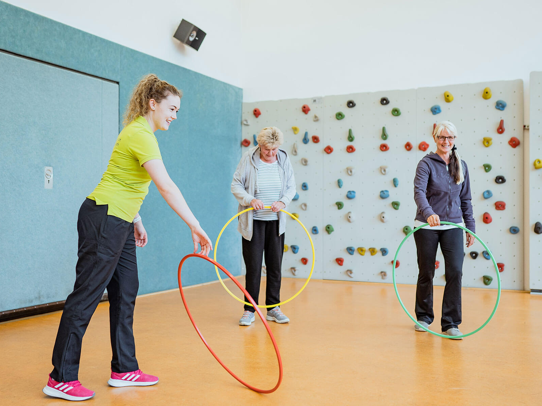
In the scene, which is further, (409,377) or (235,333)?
(235,333)

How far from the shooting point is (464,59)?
18.8ft

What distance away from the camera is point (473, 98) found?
5.62m

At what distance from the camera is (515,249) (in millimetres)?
5440

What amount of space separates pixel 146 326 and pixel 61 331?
1551 mm

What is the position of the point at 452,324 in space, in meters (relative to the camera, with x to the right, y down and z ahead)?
(1.28, 0.86, 3.43)

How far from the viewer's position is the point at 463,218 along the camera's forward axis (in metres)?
3.77

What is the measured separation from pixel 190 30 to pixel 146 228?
2.34m

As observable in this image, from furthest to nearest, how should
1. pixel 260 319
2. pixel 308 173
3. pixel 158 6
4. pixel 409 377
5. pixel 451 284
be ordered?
pixel 308 173
pixel 158 6
pixel 260 319
pixel 451 284
pixel 409 377

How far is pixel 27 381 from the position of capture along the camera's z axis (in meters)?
2.53

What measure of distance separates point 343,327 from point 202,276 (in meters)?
2.65

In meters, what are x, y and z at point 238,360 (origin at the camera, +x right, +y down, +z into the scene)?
(-0.19, 0.94, 2.90)

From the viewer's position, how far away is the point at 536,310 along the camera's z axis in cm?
437

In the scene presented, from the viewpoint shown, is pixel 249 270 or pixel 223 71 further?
pixel 223 71

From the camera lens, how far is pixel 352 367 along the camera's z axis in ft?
9.12

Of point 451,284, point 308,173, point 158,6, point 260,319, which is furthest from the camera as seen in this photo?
point 308,173

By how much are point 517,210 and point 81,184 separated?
460 cm

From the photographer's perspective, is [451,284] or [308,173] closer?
[451,284]

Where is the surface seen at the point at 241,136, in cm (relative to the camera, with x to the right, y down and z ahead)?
(-41, -93, 682)

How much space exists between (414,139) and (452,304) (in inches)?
114

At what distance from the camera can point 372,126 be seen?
6.07 meters

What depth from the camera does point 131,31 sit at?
4999 mm

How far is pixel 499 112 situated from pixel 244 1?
12.4 ft
